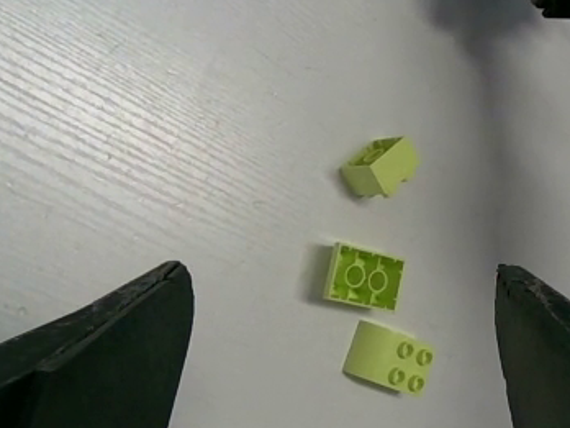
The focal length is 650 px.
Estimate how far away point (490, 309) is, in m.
0.449
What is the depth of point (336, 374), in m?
0.377
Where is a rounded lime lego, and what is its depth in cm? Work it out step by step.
Location: (385, 356)
Edge pixels: (352, 346), (428, 371)
Apparent size = √((428 - 352)² + (371 - 346)²) = 80 px
True size ≈ 5.0 cm
Distance = focal length · true size / apparent size = 650 · 5.0 / 80 = 40.6 cm
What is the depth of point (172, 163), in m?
0.321
